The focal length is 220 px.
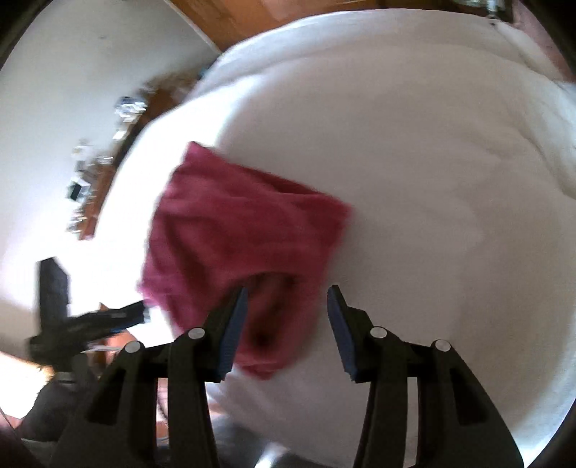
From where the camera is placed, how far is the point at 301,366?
0.762ft

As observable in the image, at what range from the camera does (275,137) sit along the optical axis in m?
0.367

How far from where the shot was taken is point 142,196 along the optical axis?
1.899 feet

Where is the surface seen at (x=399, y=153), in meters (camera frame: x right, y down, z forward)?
(0.145, -0.112, 0.251)

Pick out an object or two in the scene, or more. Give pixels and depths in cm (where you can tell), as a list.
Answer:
- folded pants (238, 245)
- bed (432, 180): 22.4 cm

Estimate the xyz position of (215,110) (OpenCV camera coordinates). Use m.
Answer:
(-0.195, -0.345, 0.506)

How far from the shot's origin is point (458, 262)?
189mm

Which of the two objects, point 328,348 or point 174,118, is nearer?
point 328,348

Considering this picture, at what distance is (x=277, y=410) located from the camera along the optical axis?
0.231 metres

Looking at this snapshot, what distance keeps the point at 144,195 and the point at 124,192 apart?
0.796 feet

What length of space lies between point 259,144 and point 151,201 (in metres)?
0.366

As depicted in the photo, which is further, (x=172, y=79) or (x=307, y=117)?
(x=172, y=79)

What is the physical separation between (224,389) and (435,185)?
40.1 cm

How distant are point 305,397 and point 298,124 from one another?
1.342ft

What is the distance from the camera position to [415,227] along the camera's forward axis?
0.225 m

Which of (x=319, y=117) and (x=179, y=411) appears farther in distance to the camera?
(x=319, y=117)

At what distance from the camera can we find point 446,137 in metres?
0.218

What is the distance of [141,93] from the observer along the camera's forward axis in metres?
1.998
